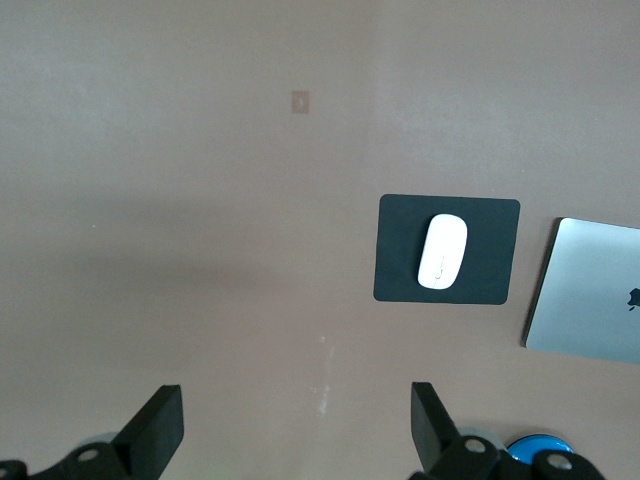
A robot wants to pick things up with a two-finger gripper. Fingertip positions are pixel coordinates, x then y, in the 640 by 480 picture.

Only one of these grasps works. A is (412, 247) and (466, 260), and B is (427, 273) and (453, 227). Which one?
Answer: A

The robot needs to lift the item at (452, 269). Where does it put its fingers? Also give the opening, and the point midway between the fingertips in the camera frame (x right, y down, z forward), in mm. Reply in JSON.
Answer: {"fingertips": [[414, 246], [465, 255]], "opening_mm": 78, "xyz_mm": [174, 10, 574]}

